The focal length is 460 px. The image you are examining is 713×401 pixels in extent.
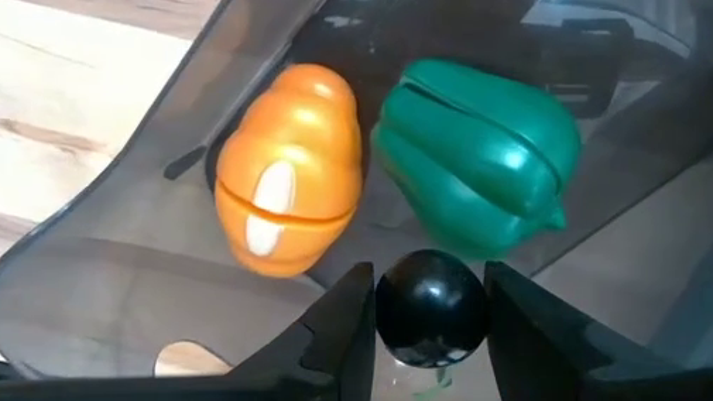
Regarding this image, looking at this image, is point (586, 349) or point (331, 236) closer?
point (586, 349)

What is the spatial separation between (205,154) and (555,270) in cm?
13.8

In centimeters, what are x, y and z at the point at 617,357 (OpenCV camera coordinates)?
(3.6, 2.1, 5.9)

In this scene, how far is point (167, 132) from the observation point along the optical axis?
0.17 meters

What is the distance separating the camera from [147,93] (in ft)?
0.54

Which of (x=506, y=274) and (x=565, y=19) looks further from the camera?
(x=565, y=19)

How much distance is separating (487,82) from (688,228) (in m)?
0.10

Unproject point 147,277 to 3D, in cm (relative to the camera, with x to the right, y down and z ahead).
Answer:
(-9.0, 3.3, 20.5)

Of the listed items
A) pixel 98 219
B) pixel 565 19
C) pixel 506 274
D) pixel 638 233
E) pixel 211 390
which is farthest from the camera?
pixel 98 219

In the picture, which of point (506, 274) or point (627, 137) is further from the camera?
point (627, 137)

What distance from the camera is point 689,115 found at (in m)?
0.14

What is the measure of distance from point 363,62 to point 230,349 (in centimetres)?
14.7

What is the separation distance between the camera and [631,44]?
0.13m

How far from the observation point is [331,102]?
133 mm

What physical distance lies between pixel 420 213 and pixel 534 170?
3.3cm

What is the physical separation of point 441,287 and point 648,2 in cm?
10.4

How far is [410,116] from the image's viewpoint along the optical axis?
0.12 m

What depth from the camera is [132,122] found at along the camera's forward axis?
0.562ft

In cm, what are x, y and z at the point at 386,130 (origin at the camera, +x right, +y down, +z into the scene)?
(0.8, -1.9, 12.4)

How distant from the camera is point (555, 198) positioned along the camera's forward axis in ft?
0.36

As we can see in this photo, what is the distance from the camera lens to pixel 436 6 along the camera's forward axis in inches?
5.32

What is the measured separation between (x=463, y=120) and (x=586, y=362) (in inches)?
2.61

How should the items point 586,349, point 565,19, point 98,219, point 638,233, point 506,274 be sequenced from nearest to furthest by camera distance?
1. point 586,349
2. point 506,274
3. point 565,19
4. point 638,233
5. point 98,219
